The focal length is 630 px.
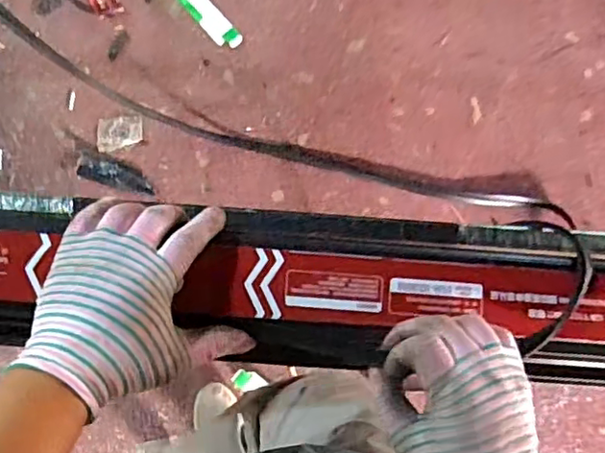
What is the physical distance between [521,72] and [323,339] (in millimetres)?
1413

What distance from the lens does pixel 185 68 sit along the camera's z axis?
1.53 metres

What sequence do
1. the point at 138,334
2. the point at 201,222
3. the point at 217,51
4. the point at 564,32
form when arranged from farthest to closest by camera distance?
the point at 564,32
the point at 217,51
the point at 201,222
the point at 138,334

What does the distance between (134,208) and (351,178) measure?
1117mm

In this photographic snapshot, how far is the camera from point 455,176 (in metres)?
1.61

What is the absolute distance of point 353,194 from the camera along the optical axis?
1517mm

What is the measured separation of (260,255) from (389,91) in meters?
1.25

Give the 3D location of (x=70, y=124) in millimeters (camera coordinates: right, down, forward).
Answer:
(-550, -242, 1457)

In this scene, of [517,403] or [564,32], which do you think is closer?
[517,403]

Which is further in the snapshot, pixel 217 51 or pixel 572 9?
pixel 572 9

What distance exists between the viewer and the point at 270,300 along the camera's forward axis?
457 mm

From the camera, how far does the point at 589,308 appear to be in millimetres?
495

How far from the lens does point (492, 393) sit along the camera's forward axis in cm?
38.6

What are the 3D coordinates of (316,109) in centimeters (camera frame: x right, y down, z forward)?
(2.7, -27.5, 154.9)

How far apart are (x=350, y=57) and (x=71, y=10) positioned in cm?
68.4

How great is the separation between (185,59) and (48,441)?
51.41 inches

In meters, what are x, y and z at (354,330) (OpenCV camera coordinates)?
(0.037, 0.077, 0.465)

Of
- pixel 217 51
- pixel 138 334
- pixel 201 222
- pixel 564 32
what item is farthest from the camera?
pixel 564 32

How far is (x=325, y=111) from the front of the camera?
155.6 centimetres

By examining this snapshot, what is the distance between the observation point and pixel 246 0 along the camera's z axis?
5.179ft

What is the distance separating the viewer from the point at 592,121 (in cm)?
165.8

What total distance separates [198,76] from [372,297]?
1.17 metres
